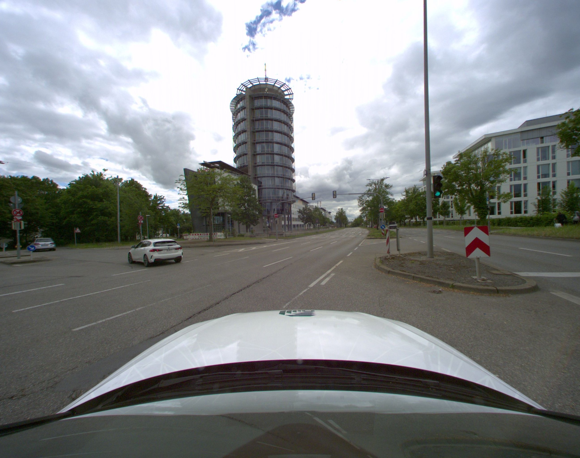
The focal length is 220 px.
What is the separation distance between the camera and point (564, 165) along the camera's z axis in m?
42.4

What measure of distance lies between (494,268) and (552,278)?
1068 millimetres

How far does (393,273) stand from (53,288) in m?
11.4

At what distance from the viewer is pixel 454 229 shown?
3387 cm

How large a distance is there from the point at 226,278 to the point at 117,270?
307 inches

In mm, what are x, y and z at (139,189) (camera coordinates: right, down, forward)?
(-33730, -8125, 47337)

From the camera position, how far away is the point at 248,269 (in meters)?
8.79

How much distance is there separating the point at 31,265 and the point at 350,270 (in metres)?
19.9

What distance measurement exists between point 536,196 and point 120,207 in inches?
3098

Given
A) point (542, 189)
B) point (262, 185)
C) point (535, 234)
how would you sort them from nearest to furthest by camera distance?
point (535, 234), point (542, 189), point (262, 185)

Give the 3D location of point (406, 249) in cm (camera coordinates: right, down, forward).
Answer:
(679, 130, 1308)

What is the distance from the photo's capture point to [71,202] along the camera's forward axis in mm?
32469

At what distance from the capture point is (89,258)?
666 inches

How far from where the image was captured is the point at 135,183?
45.1 metres

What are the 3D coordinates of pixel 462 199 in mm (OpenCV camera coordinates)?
(24803, -4153, 31937)

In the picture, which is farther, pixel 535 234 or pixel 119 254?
pixel 119 254

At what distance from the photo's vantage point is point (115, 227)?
3456 centimetres

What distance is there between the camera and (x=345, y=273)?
7.25 m

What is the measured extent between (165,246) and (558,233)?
79.6ft

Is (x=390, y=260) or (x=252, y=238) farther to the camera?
(x=252, y=238)

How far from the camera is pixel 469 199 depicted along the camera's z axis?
29434mm

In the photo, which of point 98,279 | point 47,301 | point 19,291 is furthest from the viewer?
point 98,279

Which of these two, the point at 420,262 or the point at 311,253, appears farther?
the point at 311,253
